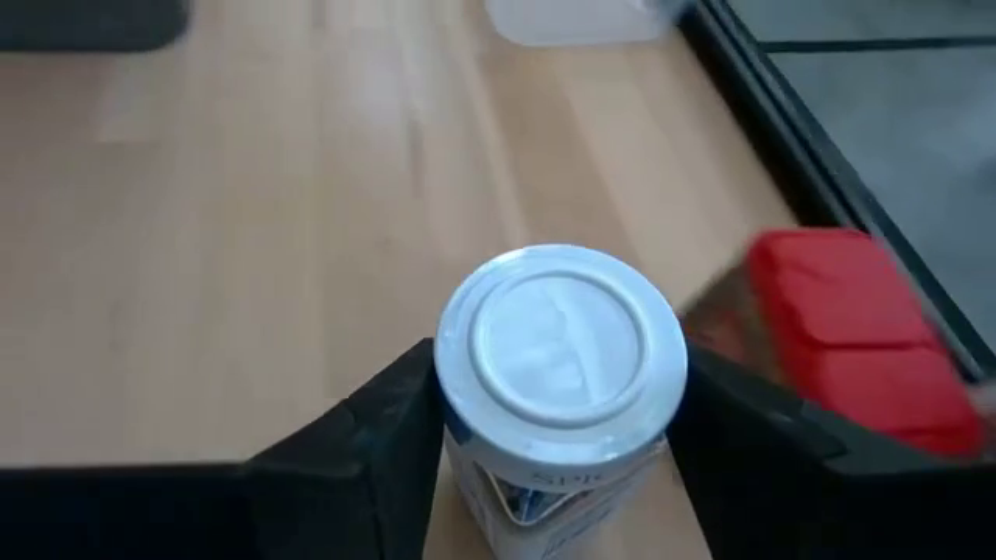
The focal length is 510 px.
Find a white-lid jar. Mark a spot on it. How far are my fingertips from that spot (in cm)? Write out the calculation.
Where the fingertips would meet: at (547, 369), depth ≈ 10.9 cm
White-lid jar: at (562, 355), depth ≈ 8.3 cm
Ahead = object depth - fingertip depth = 8.3 - 10.9 = -2.6 cm
Right of the fingertips ≈ 0.0 cm
Down from the fingertips ≈ -0.7 cm
Distance = √(ahead² + right² + down²) = √((-2.6)² + 0.0² + (-0.7)²) = 2.7 cm
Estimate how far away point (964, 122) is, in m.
1.861
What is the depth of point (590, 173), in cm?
25.8
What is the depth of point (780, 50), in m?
1.937
